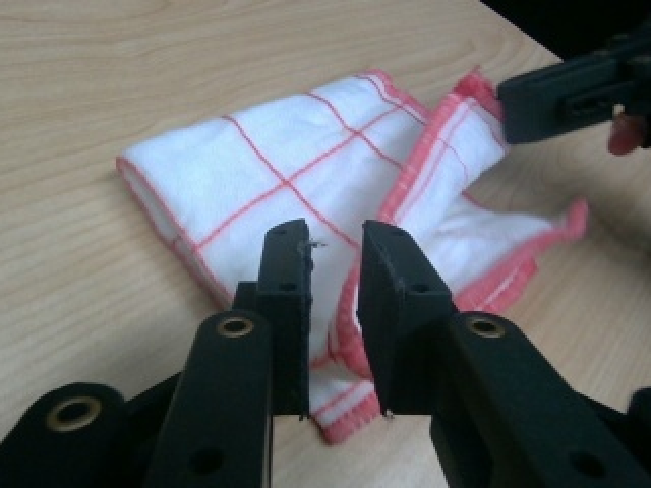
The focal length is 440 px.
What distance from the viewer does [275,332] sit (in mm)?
76

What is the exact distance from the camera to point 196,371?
6.0 centimetres

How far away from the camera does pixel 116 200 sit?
0.166 meters

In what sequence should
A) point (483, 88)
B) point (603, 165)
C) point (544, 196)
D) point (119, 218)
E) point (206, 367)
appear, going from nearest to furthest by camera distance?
point (206, 367), point (119, 218), point (483, 88), point (544, 196), point (603, 165)

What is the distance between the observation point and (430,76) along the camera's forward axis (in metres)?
0.311

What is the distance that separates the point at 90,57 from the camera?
0.209 m

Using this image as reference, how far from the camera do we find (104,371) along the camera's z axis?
129mm

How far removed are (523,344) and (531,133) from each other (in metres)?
0.140

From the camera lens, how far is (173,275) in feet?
0.509

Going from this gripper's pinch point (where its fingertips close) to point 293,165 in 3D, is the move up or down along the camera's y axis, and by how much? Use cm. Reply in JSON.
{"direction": "up", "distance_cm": 3.9}

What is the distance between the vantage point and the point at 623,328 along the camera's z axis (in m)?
0.221

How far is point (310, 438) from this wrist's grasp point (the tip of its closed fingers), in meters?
0.059

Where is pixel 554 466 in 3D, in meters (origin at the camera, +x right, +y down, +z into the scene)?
(0.024, 0.024, 0.048)

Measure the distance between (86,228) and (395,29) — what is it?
280mm

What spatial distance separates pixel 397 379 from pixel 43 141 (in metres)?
0.170

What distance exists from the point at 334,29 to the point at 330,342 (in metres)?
0.248

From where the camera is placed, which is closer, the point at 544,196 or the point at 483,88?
the point at 483,88

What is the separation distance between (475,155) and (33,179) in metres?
0.172

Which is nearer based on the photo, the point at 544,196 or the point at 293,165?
the point at 293,165

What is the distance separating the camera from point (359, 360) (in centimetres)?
13.2

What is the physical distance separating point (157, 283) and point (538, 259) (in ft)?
0.602

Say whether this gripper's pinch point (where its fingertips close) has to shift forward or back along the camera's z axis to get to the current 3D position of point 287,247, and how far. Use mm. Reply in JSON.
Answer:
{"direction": "back", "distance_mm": 22}

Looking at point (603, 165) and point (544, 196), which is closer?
point (544, 196)

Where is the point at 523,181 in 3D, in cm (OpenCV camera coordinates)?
(11.6, -3.7, 26.9)

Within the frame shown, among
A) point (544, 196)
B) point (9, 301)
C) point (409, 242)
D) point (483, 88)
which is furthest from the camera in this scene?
point (544, 196)

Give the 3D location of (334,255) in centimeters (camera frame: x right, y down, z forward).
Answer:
(0.3, 0.4, 16.2)

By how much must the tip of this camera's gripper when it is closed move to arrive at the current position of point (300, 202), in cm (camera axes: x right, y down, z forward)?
(-1.1, -2.4, 5.5)
